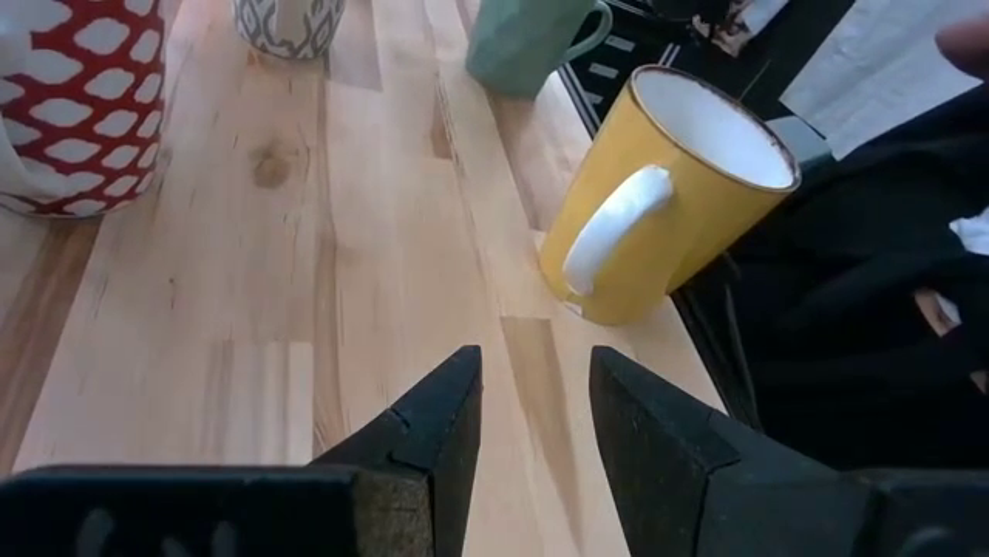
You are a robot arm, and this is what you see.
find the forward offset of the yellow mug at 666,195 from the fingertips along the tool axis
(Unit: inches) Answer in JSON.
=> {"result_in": 4.6}
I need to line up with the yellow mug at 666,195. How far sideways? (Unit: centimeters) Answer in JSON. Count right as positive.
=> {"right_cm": 6.1}
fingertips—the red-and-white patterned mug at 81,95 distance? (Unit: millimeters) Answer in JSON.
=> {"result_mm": 180}
